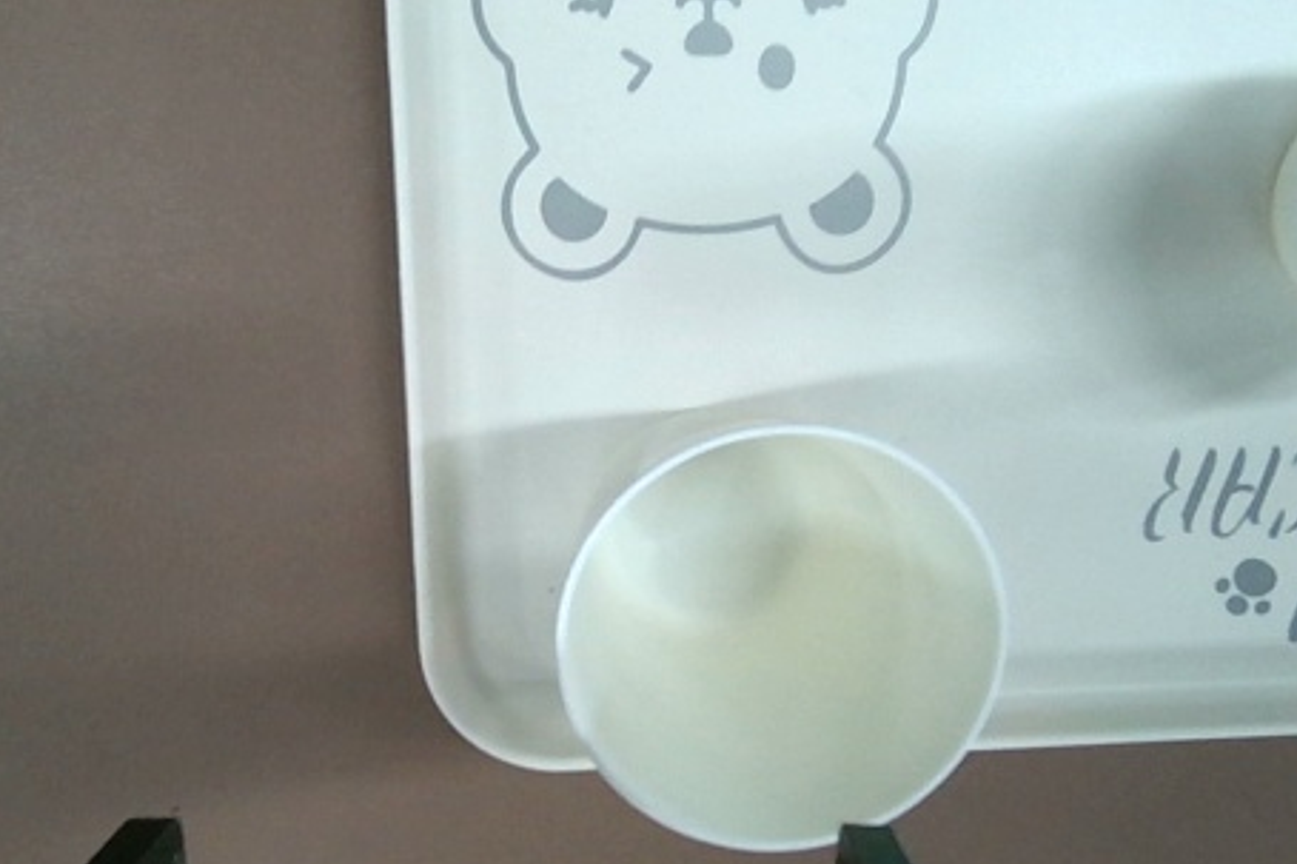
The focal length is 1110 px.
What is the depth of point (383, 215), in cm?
25.3
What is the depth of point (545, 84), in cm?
24.6
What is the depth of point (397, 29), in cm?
23.7
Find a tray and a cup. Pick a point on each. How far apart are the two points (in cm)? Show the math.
Tray: at (1084, 112), depth ≈ 25.3 cm
Cup: at (782, 637), depth ≈ 26.2 cm
Offset across the image ≈ 14.0 cm
Depth offset = 26.2 - 25.3 = 0.9 cm
Total distance = sqrt(offset across the image^2 + depth offset^2) = sqrt(14.0^2 + 0.9^2) = 14.0 cm
